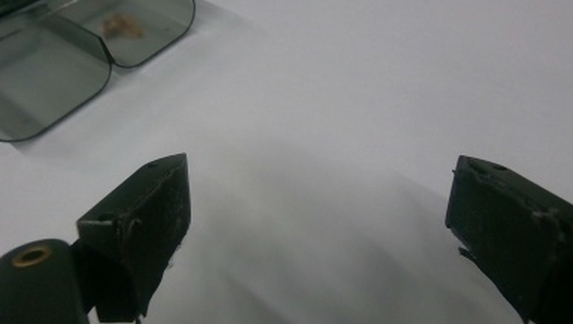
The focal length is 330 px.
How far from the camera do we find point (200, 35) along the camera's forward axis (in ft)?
0.636

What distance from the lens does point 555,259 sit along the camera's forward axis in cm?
6.2

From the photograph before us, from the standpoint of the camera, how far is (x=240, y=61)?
181 millimetres

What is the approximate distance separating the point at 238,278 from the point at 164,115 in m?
0.087

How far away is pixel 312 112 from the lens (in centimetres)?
16.1

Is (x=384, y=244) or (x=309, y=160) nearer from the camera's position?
(x=384, y=244)

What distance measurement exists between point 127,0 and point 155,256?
0.661ft

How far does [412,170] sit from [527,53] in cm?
12.5

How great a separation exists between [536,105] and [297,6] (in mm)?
151

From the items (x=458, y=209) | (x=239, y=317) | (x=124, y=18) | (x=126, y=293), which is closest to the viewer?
(x=126, y=293)

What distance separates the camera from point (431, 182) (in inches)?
5.54

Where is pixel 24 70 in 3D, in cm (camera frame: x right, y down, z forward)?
(-14.0, -4.9, 17.1)

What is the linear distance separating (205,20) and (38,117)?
0.108 meters

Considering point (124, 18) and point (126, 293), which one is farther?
point (124, 18)

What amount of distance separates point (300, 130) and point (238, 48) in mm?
70

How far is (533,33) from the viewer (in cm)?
20.6

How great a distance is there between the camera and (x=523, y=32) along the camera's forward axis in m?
0.207

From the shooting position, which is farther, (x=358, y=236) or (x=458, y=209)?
(x=358, y=236)

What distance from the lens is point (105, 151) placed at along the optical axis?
144 mm

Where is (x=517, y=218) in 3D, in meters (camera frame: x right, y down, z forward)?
(0.050, 0.012, 0.070)

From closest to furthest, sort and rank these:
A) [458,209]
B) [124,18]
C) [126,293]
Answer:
[126,293] < [458,209] < [124,18]

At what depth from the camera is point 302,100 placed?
166 mm

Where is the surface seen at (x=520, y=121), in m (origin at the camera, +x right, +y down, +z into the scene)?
(0.118, -0.020, 0.163)
